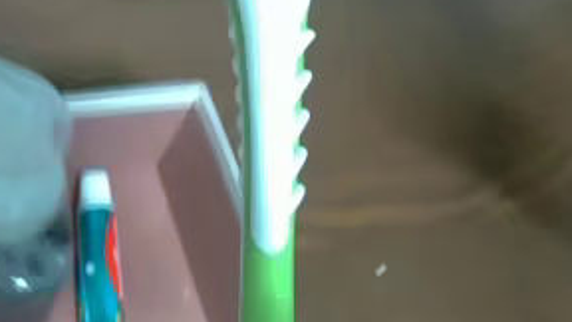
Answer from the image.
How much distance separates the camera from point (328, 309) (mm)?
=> 404
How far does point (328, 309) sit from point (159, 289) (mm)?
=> 109
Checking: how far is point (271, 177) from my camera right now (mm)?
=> 88
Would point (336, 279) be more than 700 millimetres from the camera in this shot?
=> No.
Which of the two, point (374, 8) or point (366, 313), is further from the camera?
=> point (374, 8)
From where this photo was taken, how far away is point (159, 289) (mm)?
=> 361
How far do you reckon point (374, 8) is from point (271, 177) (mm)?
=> 483
